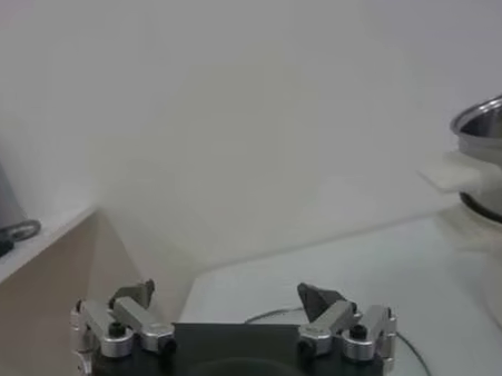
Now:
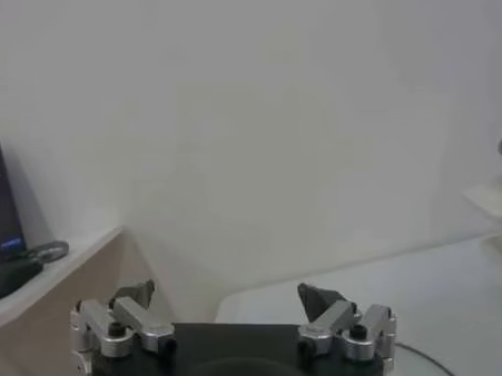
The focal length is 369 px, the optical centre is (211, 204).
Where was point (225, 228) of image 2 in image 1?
[198, 207]
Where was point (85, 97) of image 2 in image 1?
[55, 73]
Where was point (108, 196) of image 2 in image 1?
[81, 175]
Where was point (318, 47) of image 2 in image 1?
[290, 26]
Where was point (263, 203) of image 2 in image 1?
[235, 182]
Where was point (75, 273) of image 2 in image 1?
[48, 253]
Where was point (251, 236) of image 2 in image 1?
[223, 215]
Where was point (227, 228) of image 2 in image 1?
[200, 207]
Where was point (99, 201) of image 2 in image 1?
[72, 181]
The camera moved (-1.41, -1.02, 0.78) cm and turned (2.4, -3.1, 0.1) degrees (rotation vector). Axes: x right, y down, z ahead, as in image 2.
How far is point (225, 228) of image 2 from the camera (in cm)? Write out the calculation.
Match in image 1: (198, 207)
Lens distortion: small
With the camera's turn undone = (198, 207) rotated by (-2.4, 3.1, -0.1) degrees = (218, 222)
Shift in x = 218 - 225 = -7 px, too small to triangulate
Depth by eye ≈ 71.6 cm
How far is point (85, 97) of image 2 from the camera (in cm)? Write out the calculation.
Match in image 1: (55, 73)
Lens distortion: small
With the camera's turn undone = (55, 73) rotated by (-2.4, 3.1, -0.1) degrees = (80, 93)
Shift in x = 80 - 85 = -5 px, too small to triangulate
Depth by eye ≈ 72.4 cm
